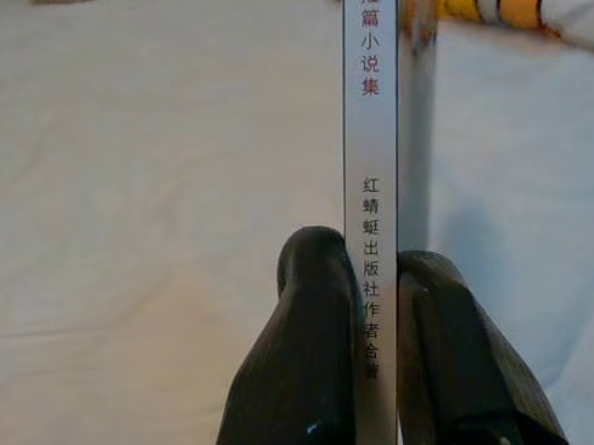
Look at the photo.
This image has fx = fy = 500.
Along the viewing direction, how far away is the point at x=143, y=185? 46.2 cm
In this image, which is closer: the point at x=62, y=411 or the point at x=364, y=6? the point at x=364, y=6
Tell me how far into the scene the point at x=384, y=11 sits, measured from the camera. 8.4 cm
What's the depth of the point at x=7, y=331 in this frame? 35.2 cm
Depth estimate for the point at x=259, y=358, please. 6.7 cm
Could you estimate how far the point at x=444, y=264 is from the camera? 8.5 cm
